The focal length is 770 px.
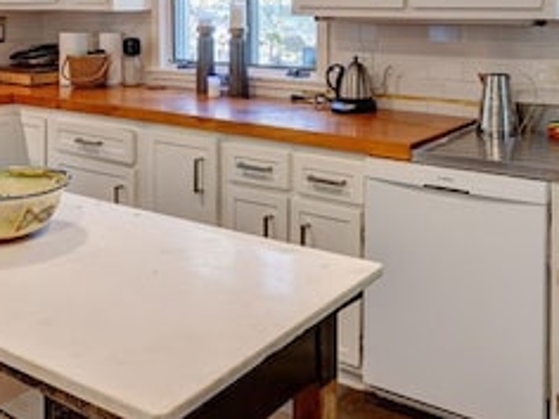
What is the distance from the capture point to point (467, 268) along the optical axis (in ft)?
8.09

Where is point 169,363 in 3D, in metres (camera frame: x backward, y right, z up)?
(-1.20, -0.16, -0.22)

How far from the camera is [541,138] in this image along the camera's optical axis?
110 inches

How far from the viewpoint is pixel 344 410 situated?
281cm

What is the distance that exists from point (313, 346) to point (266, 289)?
0.48 ft

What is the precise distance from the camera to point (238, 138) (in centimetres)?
301

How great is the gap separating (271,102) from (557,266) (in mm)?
1619

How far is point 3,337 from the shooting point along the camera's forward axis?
4.22 ft

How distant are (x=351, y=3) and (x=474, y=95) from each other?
0.62m

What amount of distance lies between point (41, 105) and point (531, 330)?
248 cm

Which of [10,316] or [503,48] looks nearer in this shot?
[10,316]

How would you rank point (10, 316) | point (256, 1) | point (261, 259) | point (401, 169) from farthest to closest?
point (256, 1) → point (401, 169) → point (261, 259) → point (10, 316)

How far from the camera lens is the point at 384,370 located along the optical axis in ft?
9.00

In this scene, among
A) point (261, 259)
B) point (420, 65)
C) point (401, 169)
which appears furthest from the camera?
point (420, 65)

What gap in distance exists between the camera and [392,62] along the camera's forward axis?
10.7ft

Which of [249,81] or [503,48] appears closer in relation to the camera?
[503,48]

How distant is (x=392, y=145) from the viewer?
2555 mm

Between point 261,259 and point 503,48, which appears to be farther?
point 503,48

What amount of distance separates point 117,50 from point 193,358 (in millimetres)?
3226

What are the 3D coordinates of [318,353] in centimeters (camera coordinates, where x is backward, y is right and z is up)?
(-153, 8, -27)

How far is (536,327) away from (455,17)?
3.76 ft

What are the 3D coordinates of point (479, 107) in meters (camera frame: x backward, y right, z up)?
(-3.01, 0.80, 0.41)

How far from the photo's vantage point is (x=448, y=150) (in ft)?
8.31
